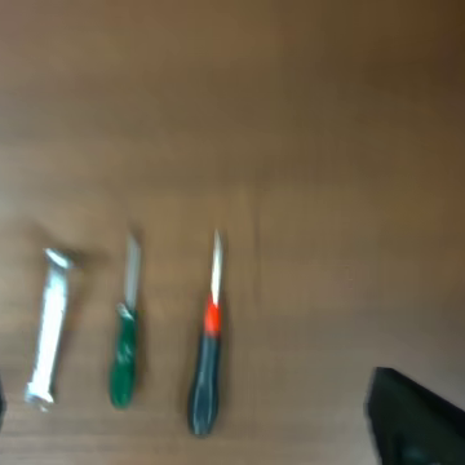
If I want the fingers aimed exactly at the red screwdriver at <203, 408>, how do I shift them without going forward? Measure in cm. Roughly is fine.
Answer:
1cm to the right, 17cm down
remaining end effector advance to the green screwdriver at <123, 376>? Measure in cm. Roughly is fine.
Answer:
16cm
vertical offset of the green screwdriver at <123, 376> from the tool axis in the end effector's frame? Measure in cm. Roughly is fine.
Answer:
15cm down
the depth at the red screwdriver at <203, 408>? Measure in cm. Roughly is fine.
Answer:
30cm
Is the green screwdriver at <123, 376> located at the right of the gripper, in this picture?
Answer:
no
